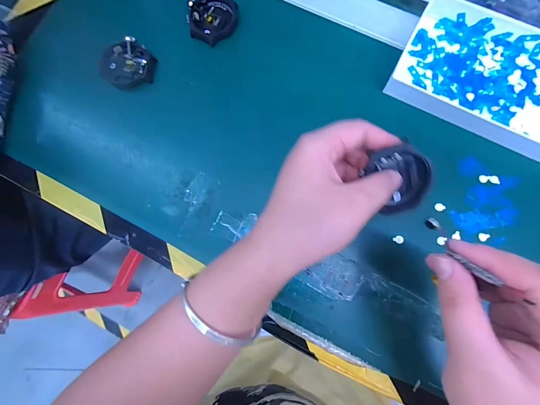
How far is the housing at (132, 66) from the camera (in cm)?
27.8
